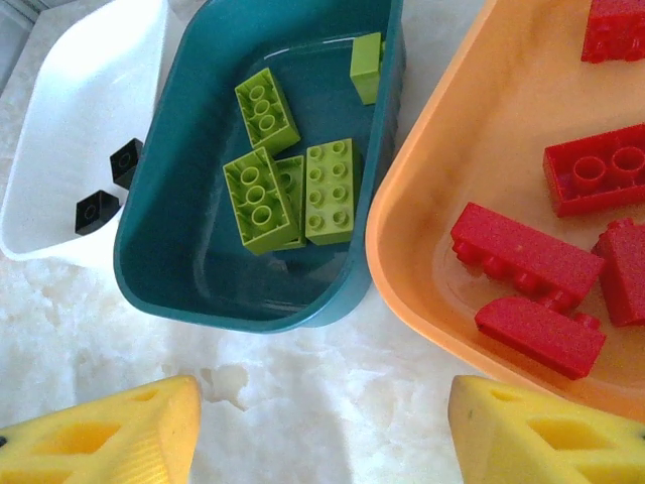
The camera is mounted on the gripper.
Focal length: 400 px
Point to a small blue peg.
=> no small blue peg visible
Locate the teal container with one point.
=> <191, 237>
